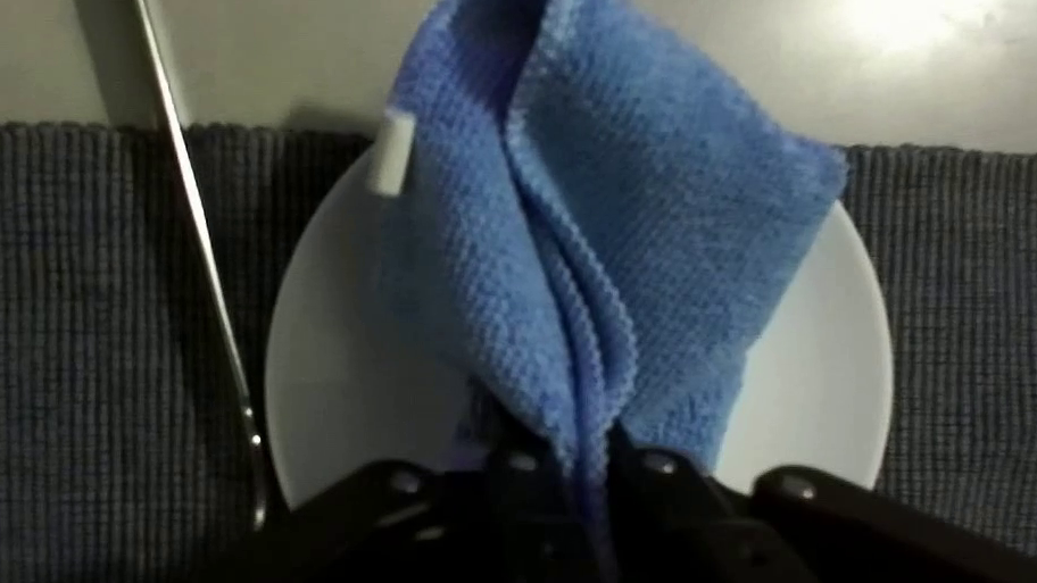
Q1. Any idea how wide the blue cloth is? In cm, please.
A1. 8.1 centimeters

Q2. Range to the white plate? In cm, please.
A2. 18.4 centimeters

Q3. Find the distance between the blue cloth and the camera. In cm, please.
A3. 14.4 centimeters

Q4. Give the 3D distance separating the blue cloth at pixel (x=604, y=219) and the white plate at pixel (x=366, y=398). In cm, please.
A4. 6.7 centimeters

